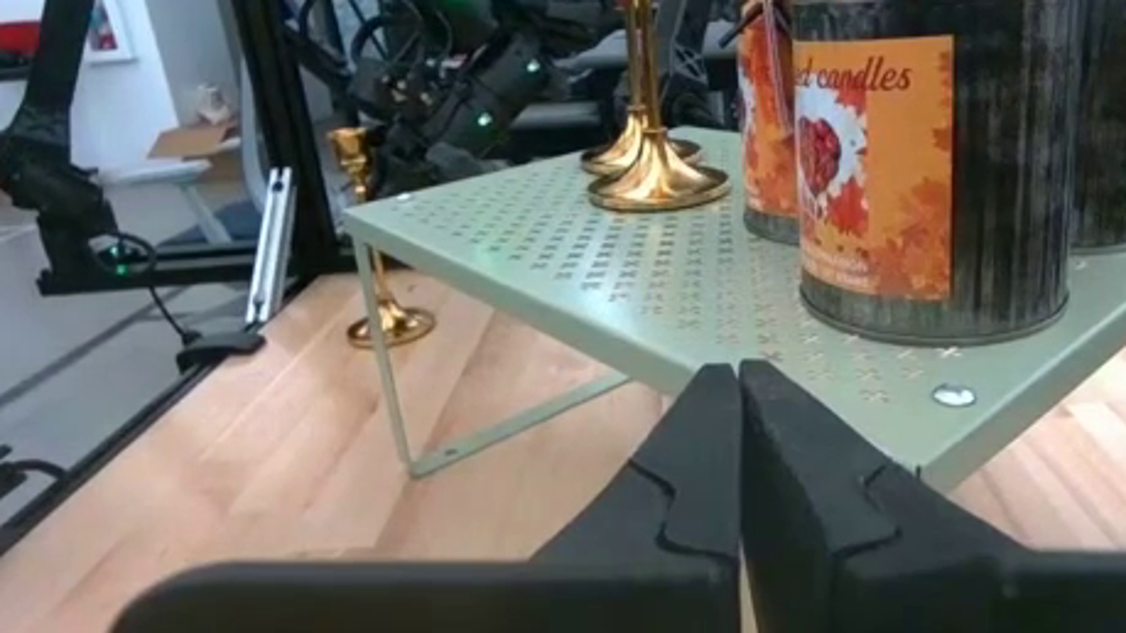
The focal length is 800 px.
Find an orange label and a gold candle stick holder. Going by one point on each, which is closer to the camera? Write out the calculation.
Orange label: at (872, 84), depth ≈ 17.1 cm
Gold candle stick holder: at (408, 325), depth ≈ 62.9 cm
Compare the depths: 17.1 < 62.9
Closer: orange label
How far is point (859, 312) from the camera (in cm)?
19.3
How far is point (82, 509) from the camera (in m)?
0.44
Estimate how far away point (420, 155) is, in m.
0.59
